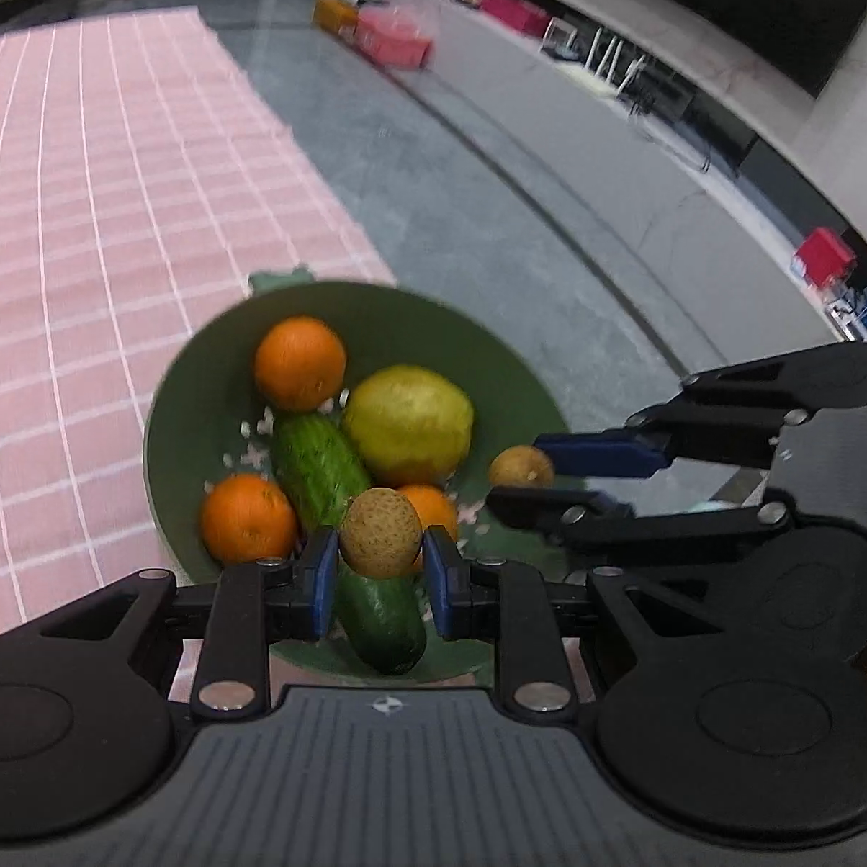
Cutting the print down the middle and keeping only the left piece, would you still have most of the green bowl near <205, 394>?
yes
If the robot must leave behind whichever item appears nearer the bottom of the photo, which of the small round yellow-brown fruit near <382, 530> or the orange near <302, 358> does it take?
the orange
